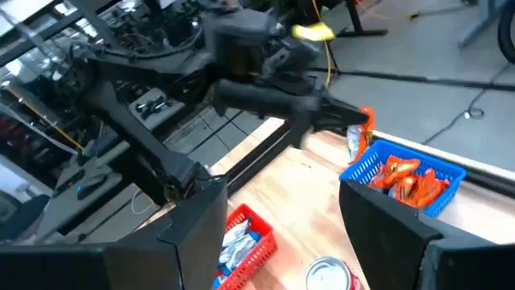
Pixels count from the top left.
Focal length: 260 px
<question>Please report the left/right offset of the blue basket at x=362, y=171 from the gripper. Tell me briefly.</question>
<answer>For the blue basket: 173 millimetres to the right.</answer>
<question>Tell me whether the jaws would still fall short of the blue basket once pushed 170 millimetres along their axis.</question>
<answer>Yes</answer>
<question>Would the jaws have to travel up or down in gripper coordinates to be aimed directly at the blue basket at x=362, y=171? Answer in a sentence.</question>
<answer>It's down in the gripper's frame.</answer>
